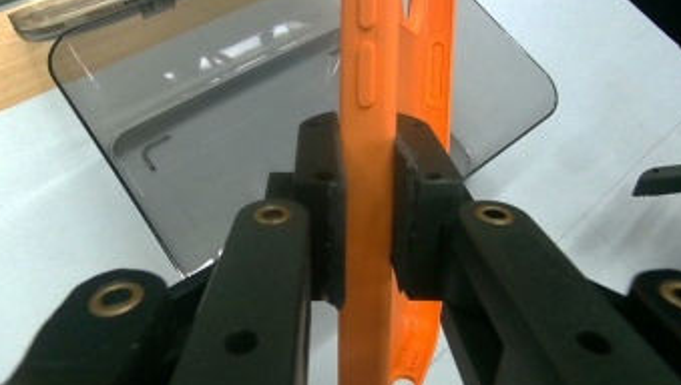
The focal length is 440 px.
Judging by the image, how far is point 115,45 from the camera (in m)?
0.312

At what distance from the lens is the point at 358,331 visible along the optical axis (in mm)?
101

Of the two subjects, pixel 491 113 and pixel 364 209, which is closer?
pixel 364 209

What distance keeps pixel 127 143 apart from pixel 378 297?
0.249 meters

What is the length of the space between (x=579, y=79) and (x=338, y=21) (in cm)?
23.0

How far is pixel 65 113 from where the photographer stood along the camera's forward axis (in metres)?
0.289

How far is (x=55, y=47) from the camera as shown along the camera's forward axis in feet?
0.649

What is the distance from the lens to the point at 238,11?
0.348 meters

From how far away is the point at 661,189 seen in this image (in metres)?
0.296

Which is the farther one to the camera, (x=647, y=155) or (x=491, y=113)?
(x=647, y=155)

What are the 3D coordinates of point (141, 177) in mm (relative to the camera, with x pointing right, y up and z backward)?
(-131, 10, -282)

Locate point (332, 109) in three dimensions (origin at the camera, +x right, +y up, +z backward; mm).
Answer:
(-6, 64, -333)

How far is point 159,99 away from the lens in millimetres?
305

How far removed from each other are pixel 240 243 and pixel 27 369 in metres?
0.032

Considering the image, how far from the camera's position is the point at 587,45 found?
1.403 feet

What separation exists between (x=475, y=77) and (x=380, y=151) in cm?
23.2

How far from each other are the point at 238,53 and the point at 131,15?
0.378 ft

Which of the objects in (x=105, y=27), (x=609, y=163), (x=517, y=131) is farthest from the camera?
(x=609, y=163)

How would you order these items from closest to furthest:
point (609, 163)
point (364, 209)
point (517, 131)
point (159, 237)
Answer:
point (364, 209) → point (159, 237) → point (517, 131) → point (609, 163)

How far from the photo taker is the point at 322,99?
0.334 m

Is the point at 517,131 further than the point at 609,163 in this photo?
No

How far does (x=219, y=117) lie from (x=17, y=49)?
16.7cm

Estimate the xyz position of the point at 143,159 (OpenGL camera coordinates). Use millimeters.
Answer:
(-132, 22, -287)
